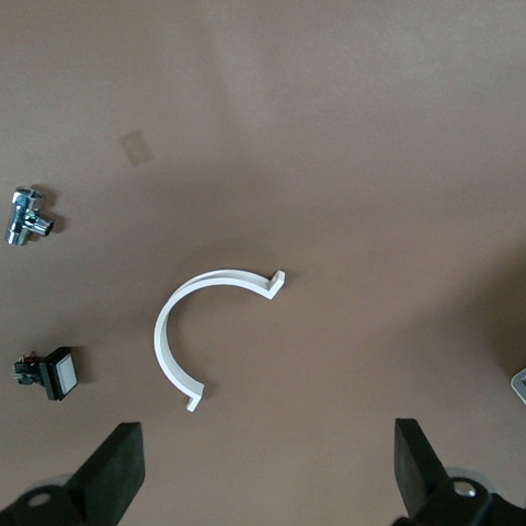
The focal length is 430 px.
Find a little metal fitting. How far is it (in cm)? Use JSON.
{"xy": [26, 216], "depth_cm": 41.4}
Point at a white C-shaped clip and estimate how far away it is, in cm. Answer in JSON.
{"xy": [162, 333], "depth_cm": 46.8}
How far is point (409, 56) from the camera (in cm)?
39.4
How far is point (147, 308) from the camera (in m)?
0.468
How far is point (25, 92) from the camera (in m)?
0.389
